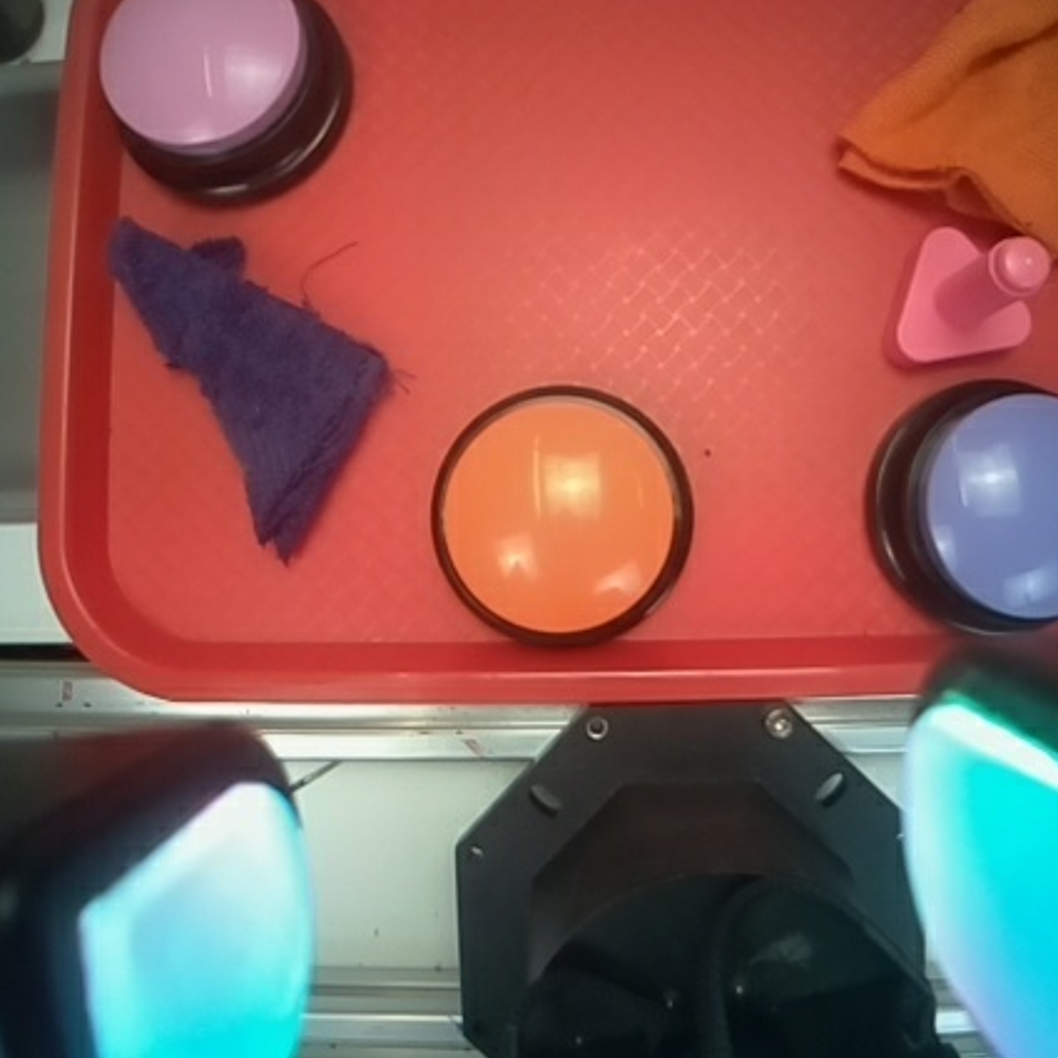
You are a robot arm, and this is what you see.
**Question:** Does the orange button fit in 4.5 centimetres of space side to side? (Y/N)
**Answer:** N

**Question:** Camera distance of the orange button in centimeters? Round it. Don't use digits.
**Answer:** twenty-four centimetres

